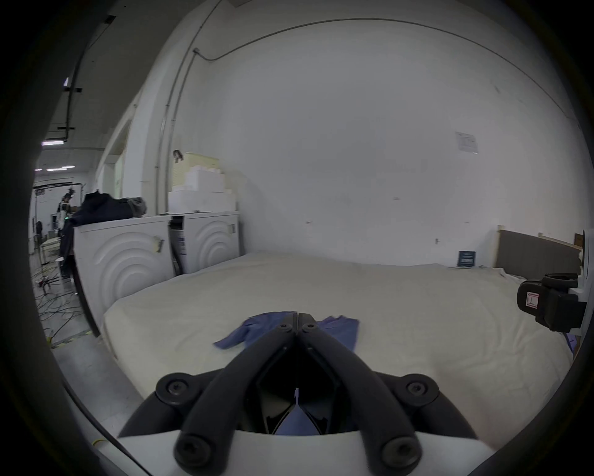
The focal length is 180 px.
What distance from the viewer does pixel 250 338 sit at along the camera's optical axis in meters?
0.369

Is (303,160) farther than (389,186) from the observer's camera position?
Yes

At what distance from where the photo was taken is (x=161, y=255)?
761mm

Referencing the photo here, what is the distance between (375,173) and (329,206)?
0.419m

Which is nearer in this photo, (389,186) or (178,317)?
(178,317)

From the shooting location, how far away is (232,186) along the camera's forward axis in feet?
5.078

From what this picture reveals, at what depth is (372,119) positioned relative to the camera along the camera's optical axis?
1044 millimetres

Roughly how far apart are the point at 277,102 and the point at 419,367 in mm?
1886

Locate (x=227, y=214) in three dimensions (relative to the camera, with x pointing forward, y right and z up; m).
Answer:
(1.285, -0.544, 0.184)

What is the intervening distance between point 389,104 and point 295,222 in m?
1.230

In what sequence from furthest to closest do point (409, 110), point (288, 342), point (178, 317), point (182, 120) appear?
point (182, 120), point (409, 110), point (178, 317), point (288, 342)

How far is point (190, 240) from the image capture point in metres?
0.955

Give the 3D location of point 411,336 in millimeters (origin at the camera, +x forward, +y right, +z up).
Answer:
(391, 333, -285)

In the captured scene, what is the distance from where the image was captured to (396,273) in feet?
2.988

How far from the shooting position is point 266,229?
1480mm

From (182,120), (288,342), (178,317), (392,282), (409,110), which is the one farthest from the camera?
(182,120)

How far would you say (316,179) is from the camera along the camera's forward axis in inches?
50.01

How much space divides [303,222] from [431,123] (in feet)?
4.328

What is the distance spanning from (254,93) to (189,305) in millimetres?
1873

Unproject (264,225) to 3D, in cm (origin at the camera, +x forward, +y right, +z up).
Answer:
(148.3, -28.8, 11.3)

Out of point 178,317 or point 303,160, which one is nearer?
point 178,317

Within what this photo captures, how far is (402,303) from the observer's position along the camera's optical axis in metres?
0.575

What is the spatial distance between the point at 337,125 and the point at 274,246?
1111 millimetres
